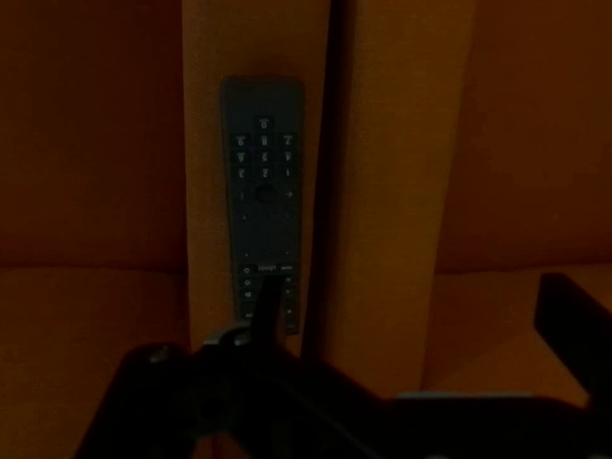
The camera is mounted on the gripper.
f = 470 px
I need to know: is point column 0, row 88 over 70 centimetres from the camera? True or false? False.
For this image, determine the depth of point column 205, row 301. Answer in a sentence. The camera sees point column 205, row 301 at a depth of 35.8 centimetres.
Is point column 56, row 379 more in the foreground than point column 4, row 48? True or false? True.
